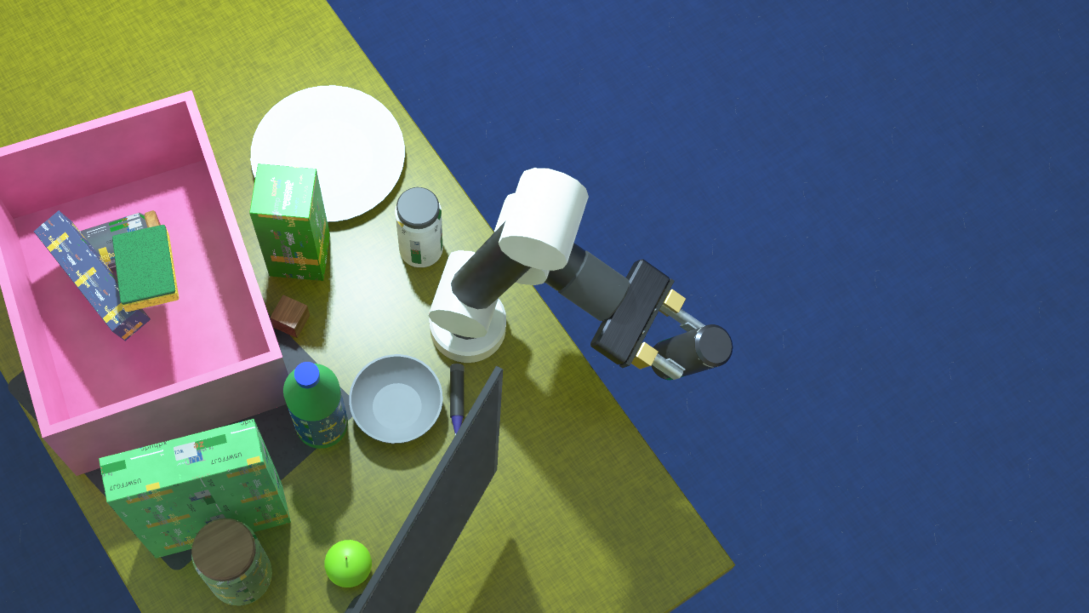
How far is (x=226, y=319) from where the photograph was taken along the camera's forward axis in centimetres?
206.6

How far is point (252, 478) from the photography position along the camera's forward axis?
69.01 inches

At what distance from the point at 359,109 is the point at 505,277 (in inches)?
19.92

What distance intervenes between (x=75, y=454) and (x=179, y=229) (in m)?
0.367

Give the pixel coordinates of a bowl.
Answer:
[396, 398]

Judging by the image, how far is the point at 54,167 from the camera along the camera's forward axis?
2028 mm

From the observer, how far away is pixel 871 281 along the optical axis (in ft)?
9.214

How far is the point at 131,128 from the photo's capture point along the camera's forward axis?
201.4 cm

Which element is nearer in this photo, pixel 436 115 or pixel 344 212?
pixel 344 212

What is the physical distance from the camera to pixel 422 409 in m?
2.028

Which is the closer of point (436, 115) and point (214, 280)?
point (214, 280)

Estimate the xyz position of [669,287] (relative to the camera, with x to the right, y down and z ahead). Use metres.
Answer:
(0.158, -0.024, 1.922)

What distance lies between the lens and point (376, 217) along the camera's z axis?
213.7cm

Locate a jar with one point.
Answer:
(419, 226)

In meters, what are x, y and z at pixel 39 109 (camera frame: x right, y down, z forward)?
(-0.726, -0.283, 2.177)

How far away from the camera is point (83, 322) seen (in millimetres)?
2056

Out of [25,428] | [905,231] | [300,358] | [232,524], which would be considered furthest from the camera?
[905,231]

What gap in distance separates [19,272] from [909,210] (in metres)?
1.637

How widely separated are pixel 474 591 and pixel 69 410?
0.589 m
